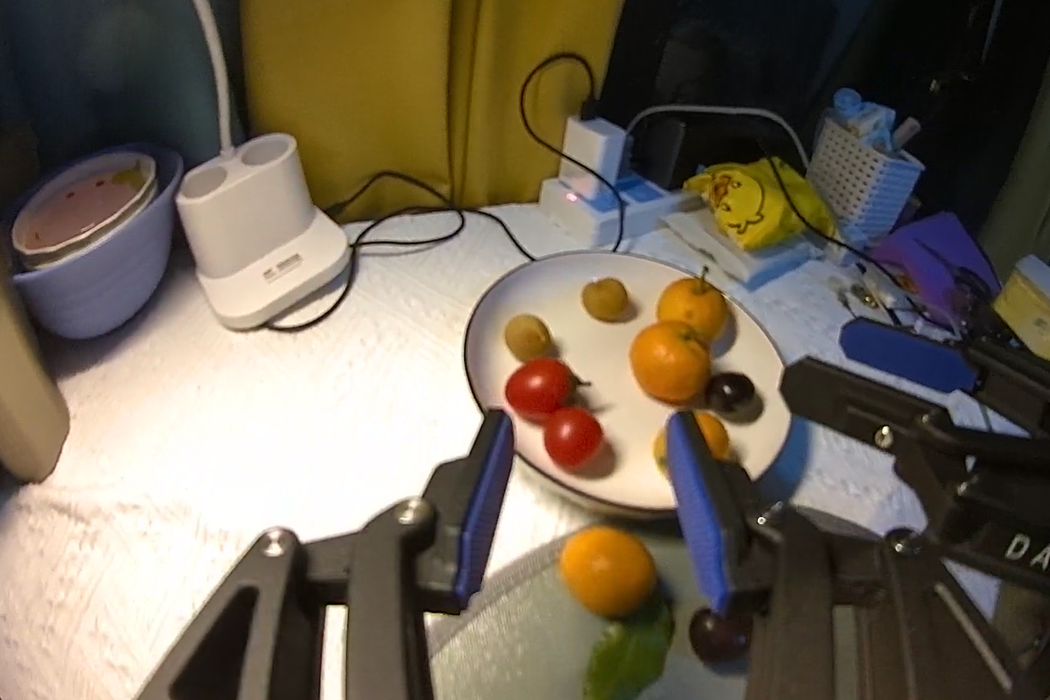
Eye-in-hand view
From the red tomato at [570, 433], the spot where the green leaf at [629, 654] is lies, in the camera's frame, 2.3 cm right, 8.0 cm down and 5.2 cm back.
Given the location of the white plate at [625, 484], the move that brings the red tomato at [570, 433] there in camera terms is 2.5 cm right, 2.7 cm down and 0.8 cm forward.
For the red tomato at [570, 433] to end up where the dark cherry at [719, 640] is, the camera-frame move is 5.5 cm right, 6.8 cm down and 6.1 cm back.
